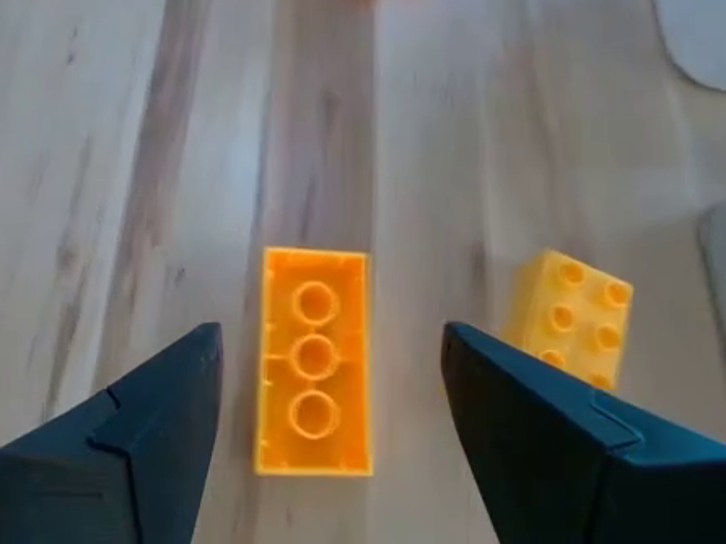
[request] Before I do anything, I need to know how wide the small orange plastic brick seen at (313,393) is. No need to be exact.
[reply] 0.03 meters
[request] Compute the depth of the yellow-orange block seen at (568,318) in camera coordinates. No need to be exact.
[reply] 0.17 meters
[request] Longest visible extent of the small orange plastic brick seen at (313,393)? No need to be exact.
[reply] 0.06 meters
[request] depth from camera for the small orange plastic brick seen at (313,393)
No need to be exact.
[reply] 0.15 meters
